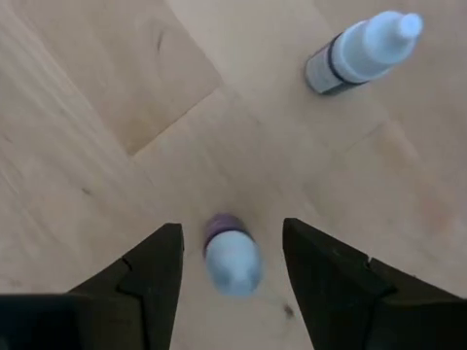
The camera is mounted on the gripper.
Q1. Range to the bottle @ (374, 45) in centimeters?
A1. 8.3 centimetres

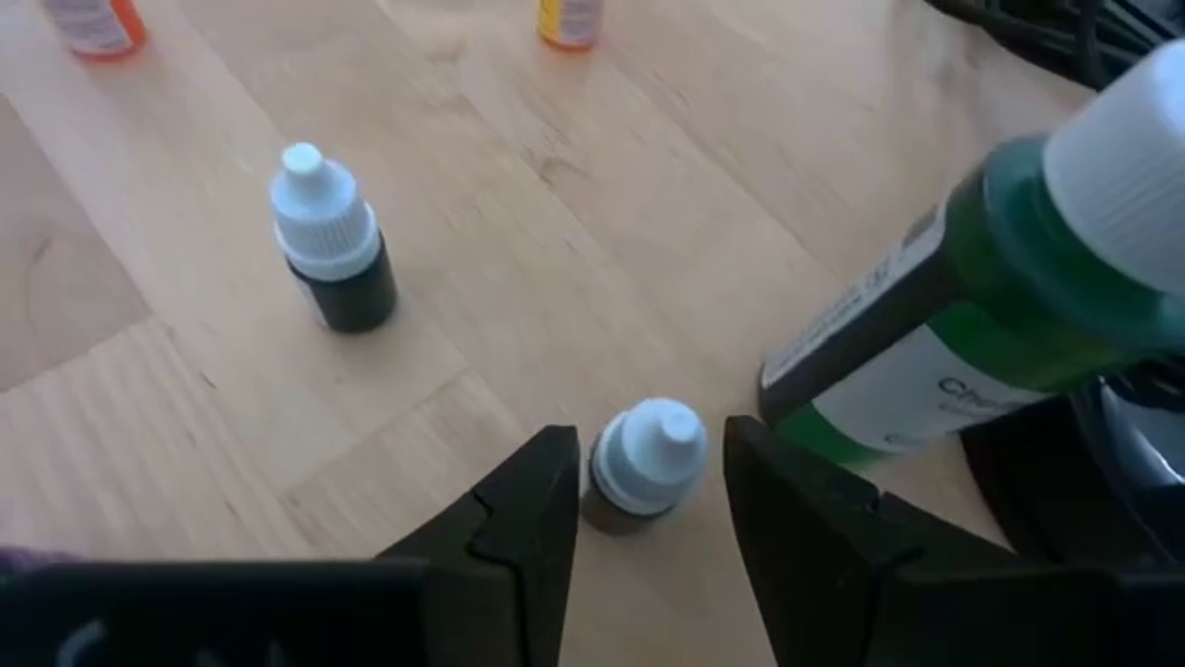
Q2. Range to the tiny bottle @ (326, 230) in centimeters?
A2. 10.3 centimetres

